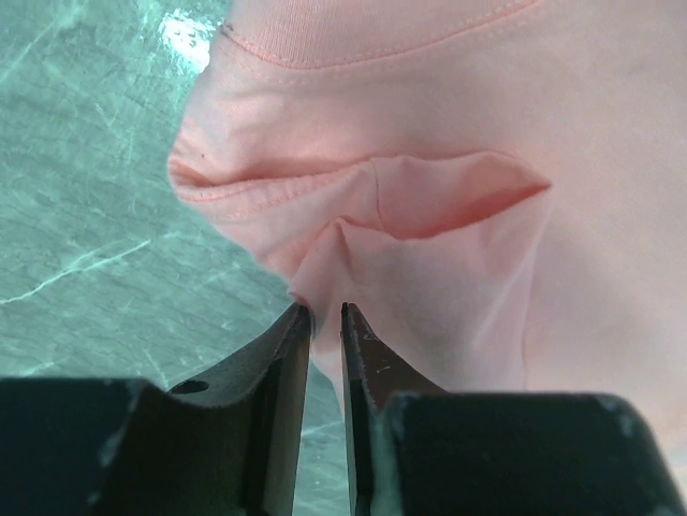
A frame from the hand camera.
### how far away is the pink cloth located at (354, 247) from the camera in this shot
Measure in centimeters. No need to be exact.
15

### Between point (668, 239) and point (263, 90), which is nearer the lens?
point (263, 90)

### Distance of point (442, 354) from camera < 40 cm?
Yes

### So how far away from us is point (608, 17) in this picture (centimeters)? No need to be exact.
11

